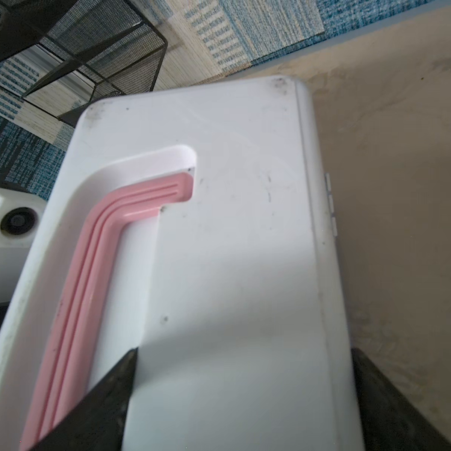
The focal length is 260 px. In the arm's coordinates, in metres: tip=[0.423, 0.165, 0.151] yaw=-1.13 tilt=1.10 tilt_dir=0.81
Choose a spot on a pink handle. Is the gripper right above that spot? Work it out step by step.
Pink handle: pixel (89, 273)
Spot straight below the gripper: (240, 367)
Gap right in the picture ≈ -0.055 m
Gap up in the picture ≈ 0.035 m
Picture right, in the arm's axes = (cos(yaw), sin(yaw)) = (cos(-1.13), sin(-1.13)) = (0.427, -0.904)
Picture up, in the arm's axes = (-sin(yaw), cos(yaw)) = (0.904, 0.427)
Move = gap right × picture right + gap up × picture up = -0.055 × (0.427, -0.904) + 0.035 × (0.904, 0.427) = (0.008, 0.065) m
New position = tip + move = (0.423, 0.165) + (0.008, 0.065) = (0.431, 0.230) m
Distance to move = √(0.008² + 0.065²) = 0.065 m
Lined up (within 0.02 m)? 0.065 ≥ 0.02, so no
